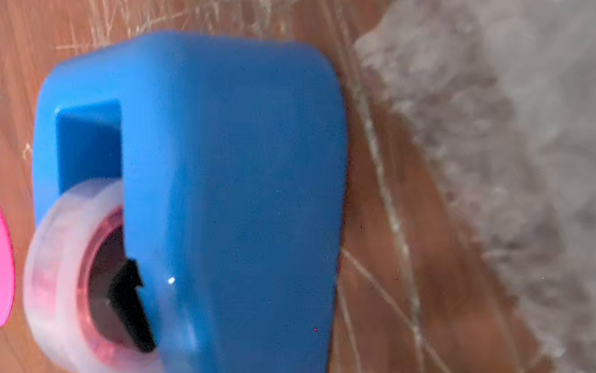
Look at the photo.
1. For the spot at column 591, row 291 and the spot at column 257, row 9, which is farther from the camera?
spot at column 257, row 9
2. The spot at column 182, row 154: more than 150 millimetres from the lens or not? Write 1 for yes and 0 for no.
0
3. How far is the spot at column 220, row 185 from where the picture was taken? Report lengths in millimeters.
82
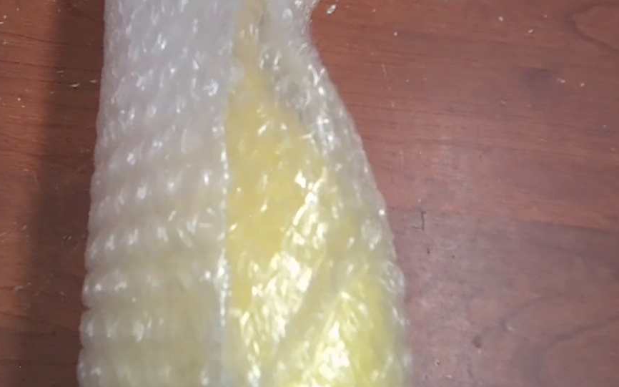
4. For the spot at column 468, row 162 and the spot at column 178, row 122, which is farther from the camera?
spot at column 468, row 162
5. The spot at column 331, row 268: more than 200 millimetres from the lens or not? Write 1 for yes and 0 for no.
0
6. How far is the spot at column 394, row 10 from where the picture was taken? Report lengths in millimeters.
223
